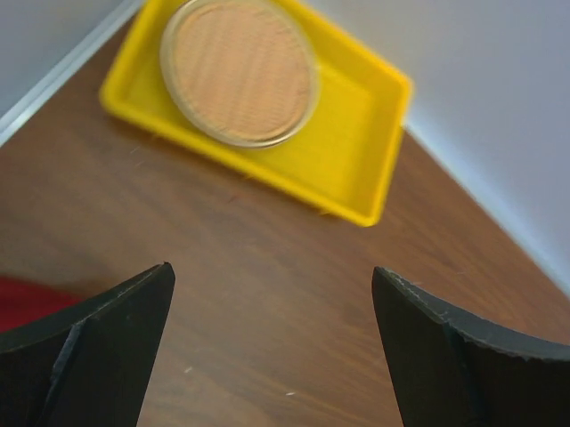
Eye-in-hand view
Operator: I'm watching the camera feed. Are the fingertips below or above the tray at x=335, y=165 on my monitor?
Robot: In the photo, the fingertips are below the tray at x=335, y=165.
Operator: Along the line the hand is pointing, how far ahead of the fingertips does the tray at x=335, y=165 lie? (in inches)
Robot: About 13.0 in, forward only.
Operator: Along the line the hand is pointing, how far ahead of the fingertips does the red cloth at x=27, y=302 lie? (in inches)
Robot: About 3.6 in, forward only.
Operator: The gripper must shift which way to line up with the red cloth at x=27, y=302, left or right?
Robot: For the red cloth at x=27, y=302, it's left.
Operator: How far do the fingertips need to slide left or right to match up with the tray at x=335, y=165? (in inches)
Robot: Should be 3.1 in right.
